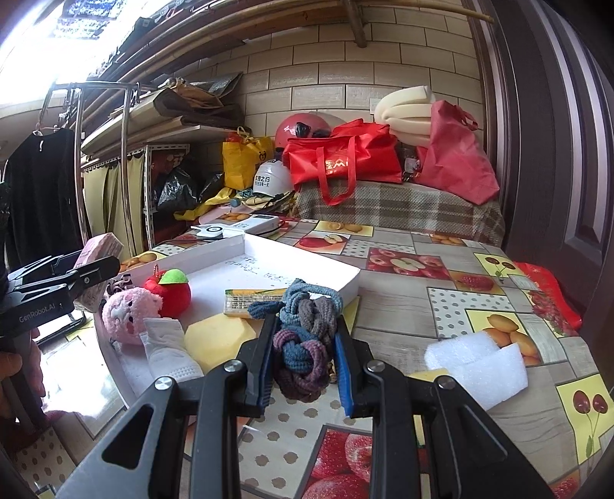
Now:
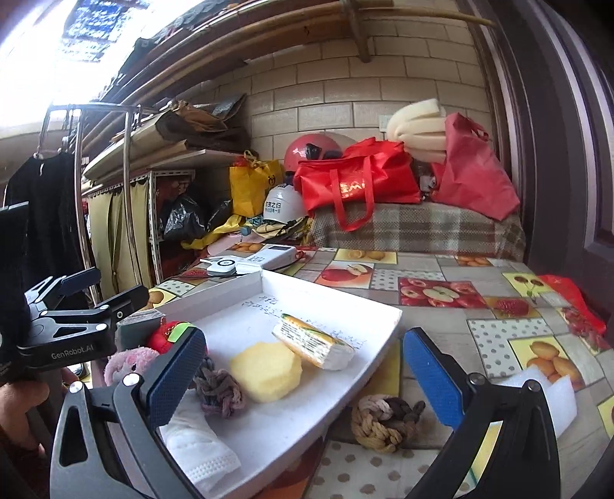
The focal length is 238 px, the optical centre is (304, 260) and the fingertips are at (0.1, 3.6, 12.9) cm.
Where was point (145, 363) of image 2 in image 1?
[140, 299]
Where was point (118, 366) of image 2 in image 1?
[116, 303]
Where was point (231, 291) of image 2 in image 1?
[215, 251]
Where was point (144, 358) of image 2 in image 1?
[139, 295]
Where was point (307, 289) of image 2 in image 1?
[282, 249]
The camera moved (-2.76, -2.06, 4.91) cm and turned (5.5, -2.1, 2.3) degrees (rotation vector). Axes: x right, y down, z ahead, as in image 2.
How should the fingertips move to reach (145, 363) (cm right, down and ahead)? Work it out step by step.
Same point in image 1: (140, 299)
Lens distortion: too large to triangulate
Estimated depth ≈ 15.2 cm
Right of the camera ≈ -13.4 cm
Down from the camera ≈ 8.7 cm
Offset = (right, down, depth) − fingertips = (-13.4, 8.7, 15.2) − (0.1, 3.6, 12.9) = (-13.5, 5.1, 2.3) cm
Between the fingers? no
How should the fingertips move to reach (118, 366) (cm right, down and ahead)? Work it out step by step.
Same point in image 1: (116, 303)
Lens distortion: too large to triangulate
Estimated depth ≈ 14.3 cm
Right of the camera ≈ -16.3 cm
Down from the camera ≈ 9.3 cm
Offset = (right, down, depth) − fingertips = (-16.3, 9.3, 14.3) − (0.1, 3.6, 12.9) = (-16.4, 5.7, 1.4) cm
Between the fingers? no
